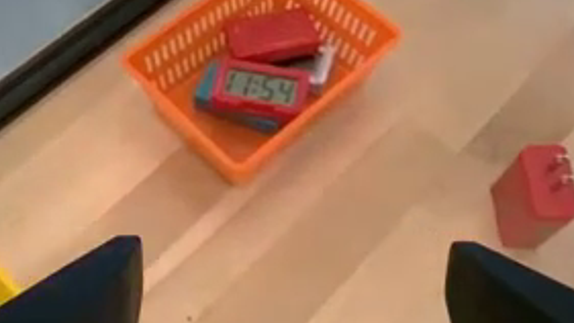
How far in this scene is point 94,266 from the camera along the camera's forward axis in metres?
0.091

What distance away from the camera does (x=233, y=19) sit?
1.538 ft

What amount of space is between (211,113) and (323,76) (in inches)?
3.25

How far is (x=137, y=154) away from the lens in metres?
0.445

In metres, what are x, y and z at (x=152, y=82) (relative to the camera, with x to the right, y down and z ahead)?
(-0.085, -0.049, 0.408)

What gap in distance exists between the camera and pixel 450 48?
512 mm

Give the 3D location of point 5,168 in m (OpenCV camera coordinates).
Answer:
(-0.190, 0.005, 0.430)

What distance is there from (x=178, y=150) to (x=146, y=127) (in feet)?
0.097

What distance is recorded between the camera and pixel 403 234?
1.431 feet

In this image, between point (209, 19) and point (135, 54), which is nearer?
point (135, 54)

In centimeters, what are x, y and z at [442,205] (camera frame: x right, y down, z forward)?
(10.2, 2.9, 44.8)

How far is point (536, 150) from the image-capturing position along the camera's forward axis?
1.341ft

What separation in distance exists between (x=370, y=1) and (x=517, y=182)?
0.195m

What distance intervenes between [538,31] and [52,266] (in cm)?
39.8

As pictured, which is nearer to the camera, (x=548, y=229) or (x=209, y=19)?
(x=548, y=229)

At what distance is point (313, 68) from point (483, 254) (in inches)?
14.88

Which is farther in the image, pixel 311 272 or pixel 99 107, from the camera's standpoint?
pixel 99 107

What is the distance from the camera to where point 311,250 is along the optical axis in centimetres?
42.5

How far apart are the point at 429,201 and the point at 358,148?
0.195 ft

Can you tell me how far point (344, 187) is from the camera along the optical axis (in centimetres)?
44.8

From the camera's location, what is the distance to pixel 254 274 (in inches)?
16.29
